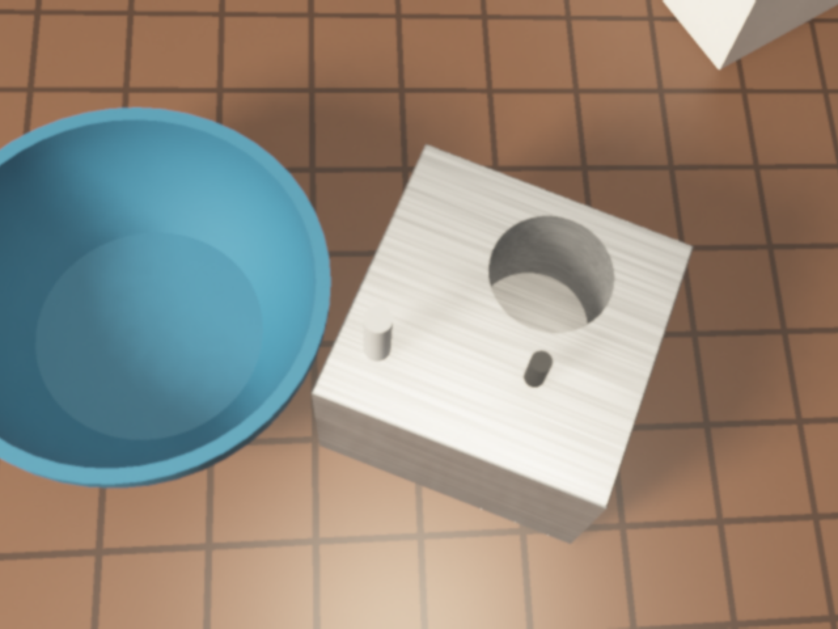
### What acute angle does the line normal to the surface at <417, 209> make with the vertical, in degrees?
0

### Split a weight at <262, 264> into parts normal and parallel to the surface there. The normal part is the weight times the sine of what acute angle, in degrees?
38

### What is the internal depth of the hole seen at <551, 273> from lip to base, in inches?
1.5

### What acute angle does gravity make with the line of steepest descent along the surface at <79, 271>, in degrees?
90

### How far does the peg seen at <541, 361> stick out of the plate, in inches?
0.5

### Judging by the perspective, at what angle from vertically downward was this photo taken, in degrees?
21

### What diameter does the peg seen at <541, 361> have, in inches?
0.2

